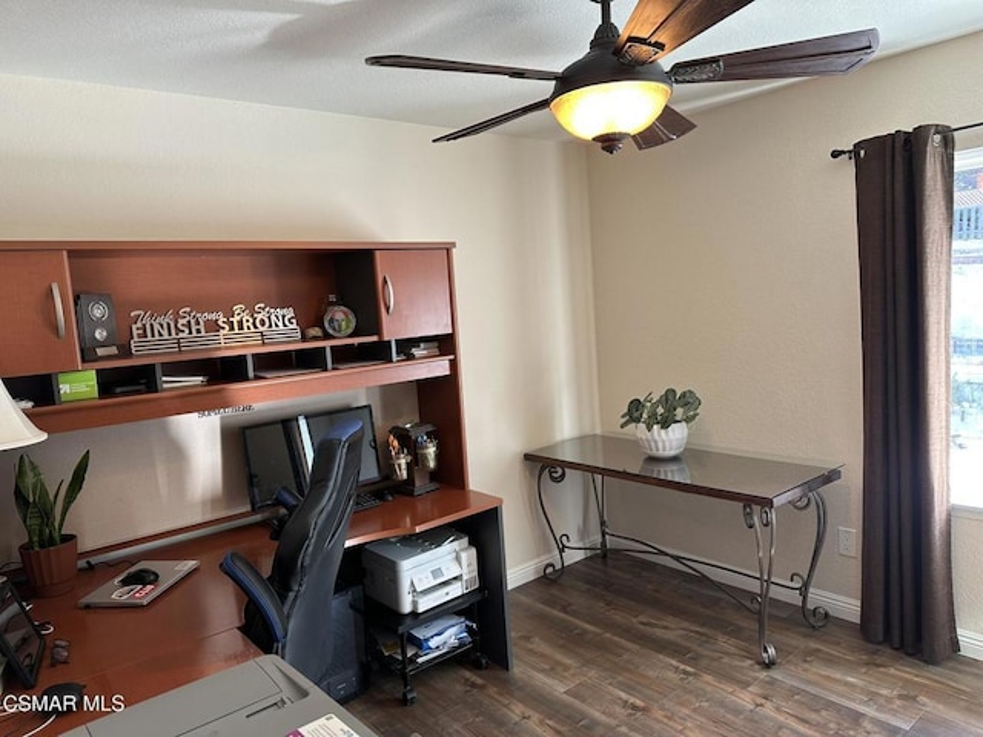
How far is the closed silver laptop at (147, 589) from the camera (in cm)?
211.5
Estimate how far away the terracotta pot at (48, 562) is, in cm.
214.5
